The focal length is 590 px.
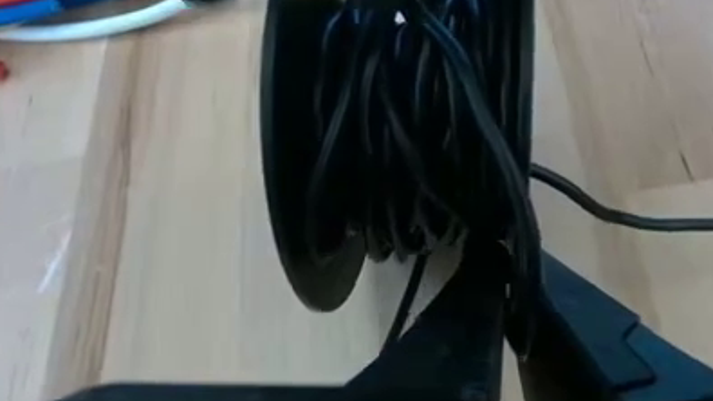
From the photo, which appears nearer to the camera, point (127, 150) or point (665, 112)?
point (665, 112)

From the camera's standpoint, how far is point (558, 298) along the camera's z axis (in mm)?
78

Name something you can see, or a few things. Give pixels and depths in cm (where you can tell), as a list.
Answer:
- cords (421,121)
- small black puck (311,138): 9.2 cm

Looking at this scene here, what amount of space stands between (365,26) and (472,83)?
0.02 metres

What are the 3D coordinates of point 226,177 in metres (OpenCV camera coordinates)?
(-0.031, -0.006, 0.149)

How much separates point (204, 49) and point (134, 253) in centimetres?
6.0

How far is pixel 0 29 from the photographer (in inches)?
7.23

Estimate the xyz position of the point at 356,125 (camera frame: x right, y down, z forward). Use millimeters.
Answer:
(0, -12, 92)

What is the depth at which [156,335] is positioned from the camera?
0.14 m

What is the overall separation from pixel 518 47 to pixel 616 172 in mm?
52

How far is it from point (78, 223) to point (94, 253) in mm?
10

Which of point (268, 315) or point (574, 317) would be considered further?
point (268, 315)

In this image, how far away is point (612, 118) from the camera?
5.14 inches

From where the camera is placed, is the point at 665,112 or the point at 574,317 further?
the point at 665,112

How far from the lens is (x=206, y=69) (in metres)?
0.17

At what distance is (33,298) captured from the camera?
148 millimetres

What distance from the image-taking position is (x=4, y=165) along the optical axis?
168 millimetres

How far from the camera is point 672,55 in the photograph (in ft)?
0.44
